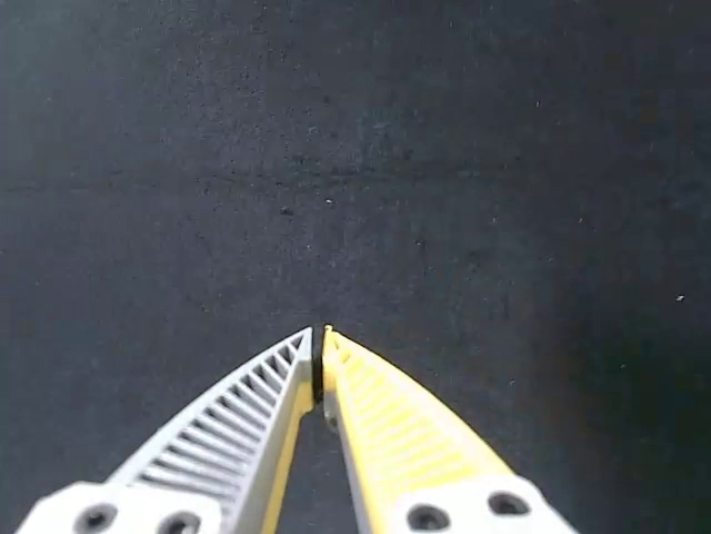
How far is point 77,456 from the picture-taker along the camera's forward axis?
0.285 m

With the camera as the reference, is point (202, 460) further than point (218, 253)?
No

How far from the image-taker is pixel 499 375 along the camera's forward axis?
23.3 cm

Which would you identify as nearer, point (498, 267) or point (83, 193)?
point (498, 267)

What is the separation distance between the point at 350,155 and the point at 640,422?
0.188 metres

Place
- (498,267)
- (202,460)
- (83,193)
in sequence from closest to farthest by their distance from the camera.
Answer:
(202,460), (498,267), (83,193)

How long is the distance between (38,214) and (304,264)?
0.201 meters

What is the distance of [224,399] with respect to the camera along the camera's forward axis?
4.16 inches

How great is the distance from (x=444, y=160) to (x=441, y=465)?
20.3 centimetres

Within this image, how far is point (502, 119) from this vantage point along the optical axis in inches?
10.48

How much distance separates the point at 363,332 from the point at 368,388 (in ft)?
0.455

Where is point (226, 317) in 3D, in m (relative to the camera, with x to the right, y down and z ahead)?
(-0.064, 0.031, 0.276)

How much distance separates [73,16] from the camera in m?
0.394

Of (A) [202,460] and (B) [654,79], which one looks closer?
(A) [202,460]

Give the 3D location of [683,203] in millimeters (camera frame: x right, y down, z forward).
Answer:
(154, -26, 229)

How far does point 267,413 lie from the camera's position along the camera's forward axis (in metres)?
0.104

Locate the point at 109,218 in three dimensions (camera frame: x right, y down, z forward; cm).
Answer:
(-14.8, -2.7, 32.2)

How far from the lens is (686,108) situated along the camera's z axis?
0.240 m

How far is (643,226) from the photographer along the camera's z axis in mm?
232

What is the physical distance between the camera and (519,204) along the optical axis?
0.824 feet

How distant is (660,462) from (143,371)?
255 mm

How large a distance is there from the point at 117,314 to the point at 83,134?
137mm

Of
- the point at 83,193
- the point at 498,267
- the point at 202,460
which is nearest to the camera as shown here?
the point at 202,460
